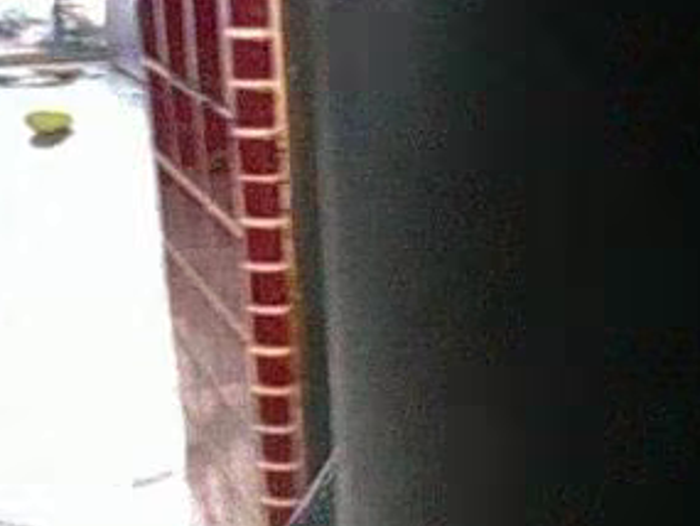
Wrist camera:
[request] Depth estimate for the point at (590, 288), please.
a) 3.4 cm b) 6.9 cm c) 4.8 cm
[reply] b) 6.9 cm
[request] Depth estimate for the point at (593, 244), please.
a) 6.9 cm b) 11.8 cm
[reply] a) 6.9 cm
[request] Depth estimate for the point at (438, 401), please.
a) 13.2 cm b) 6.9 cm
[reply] b) 6.9 cm
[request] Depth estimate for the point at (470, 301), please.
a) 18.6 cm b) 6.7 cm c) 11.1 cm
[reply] b) 6.7 cm
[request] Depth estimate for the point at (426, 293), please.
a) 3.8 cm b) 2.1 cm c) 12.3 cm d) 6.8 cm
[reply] d) 6.8 cm
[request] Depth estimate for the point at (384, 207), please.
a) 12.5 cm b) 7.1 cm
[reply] b) 7.1 cm
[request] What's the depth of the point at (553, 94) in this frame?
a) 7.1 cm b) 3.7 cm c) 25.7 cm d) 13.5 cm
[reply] a) 7.1 cm
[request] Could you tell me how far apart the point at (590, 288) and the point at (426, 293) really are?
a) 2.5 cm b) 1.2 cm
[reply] b) 1.2 cm
